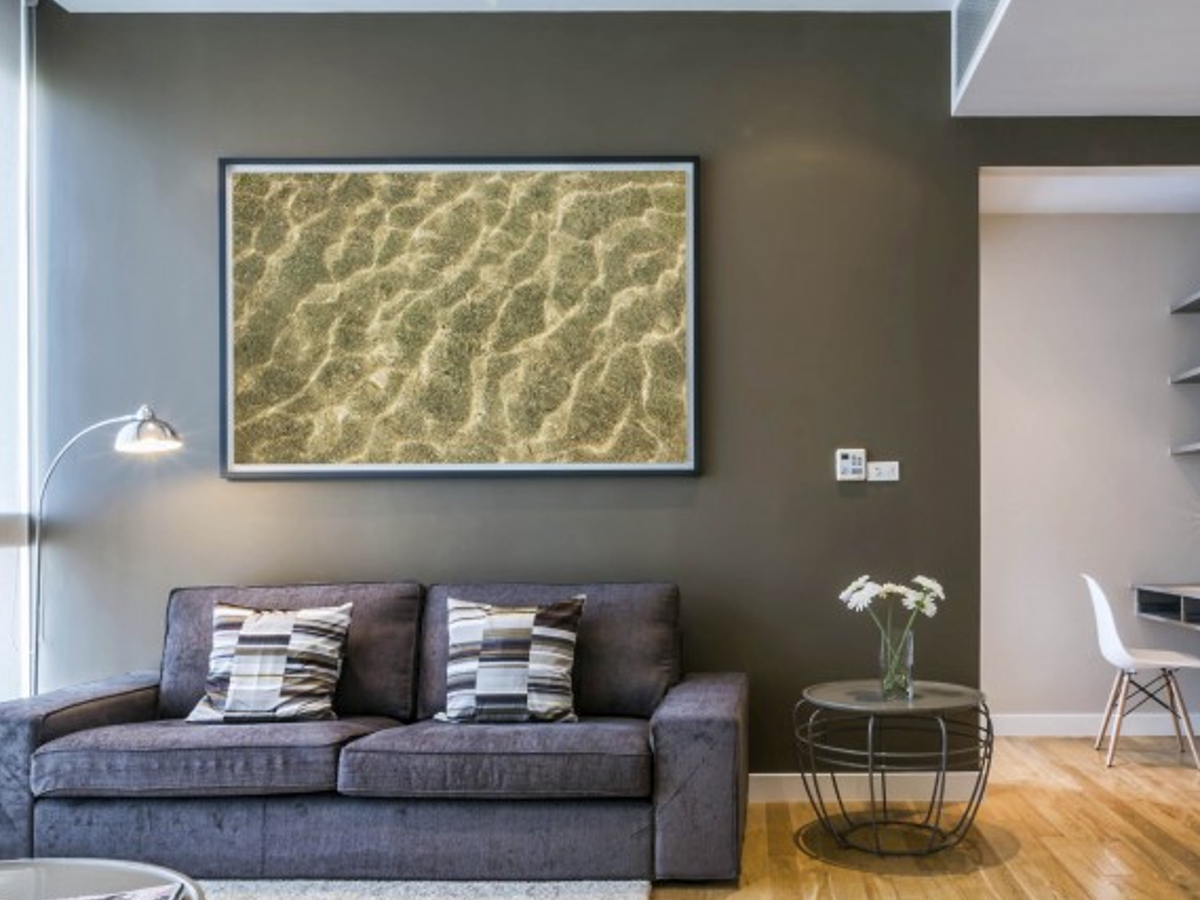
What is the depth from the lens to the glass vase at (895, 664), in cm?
347.9
